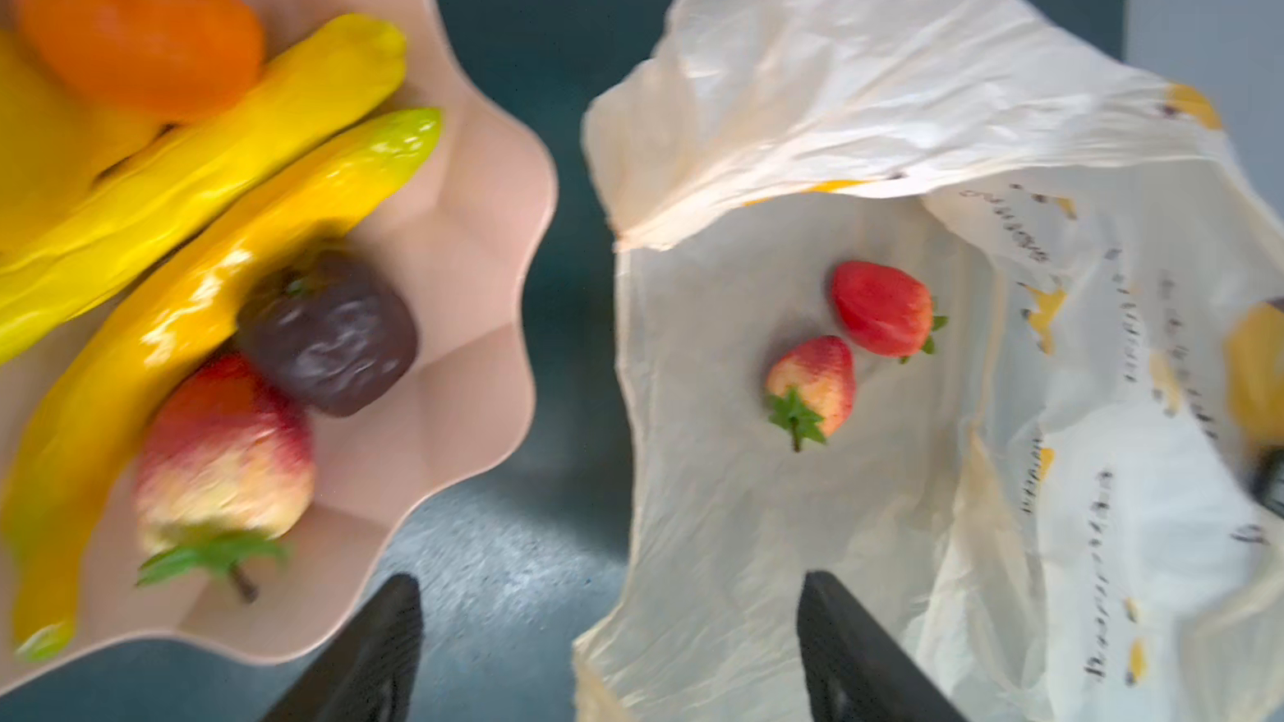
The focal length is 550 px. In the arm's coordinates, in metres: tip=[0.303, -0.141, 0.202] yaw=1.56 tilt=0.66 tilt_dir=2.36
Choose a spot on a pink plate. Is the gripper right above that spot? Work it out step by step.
Pink plate: pixel (485, 232)
Where the gripper would land: (446, 439)
Error right in the image ≈ 0.018 m
Error up in the image ≈ 0.077 m
Image right, in the arm's axes = (cos(yaw), sin(yaw)) = (cos(1.56), sin(1.56)) = (0.011, 1.000)
Image up, in the arm's axes = (-sin(yaw), cos(yaw)) = (-1.000, 0.011)
Move = error right × image right + error up × image up = 0.018 × (0.011, 1.000) + 0.077 × (-1.000, 0.011) = (-0.077, 0.019) m
Target = tip + move = (0.303, -0.141) + (-0.077, 0.019) = (0.226, -0.122) m
Length of the move = √((-0.077)² + 0.019²) = 0.079 m
Lined up (within 0.02 m)? 0.079 ≥ 0.02, so no
